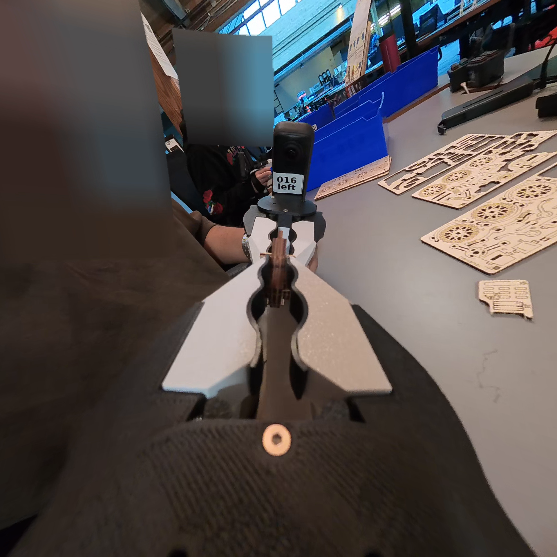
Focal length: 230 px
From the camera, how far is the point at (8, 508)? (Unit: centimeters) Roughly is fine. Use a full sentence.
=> Looking through the camera, the point at (8, 508) is about 14 cm away.
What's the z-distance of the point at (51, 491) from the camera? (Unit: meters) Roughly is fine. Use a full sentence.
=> In this image, the depth of the point at (51, 491) is roughly 0.16 m.
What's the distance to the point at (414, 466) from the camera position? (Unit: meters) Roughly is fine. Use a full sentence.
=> In this image, the depth of the point at (414, 466) is roughly 0.05 m.
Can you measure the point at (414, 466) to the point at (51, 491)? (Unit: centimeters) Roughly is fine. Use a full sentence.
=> The vector from the point at (414, 466) to the point at (51, 491) has a length of 24 cm.
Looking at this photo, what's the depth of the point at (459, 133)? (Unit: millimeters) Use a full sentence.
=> Relative to the camera, the point at (459, 133) sits at a depth of 442 mm.
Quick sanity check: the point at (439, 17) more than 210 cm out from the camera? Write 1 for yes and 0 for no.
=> 1
